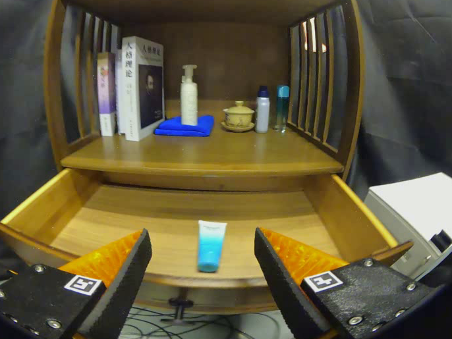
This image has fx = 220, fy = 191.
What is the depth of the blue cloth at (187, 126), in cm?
55.2
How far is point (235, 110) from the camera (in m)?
0.535
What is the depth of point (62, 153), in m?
0.353
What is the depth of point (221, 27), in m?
0.563
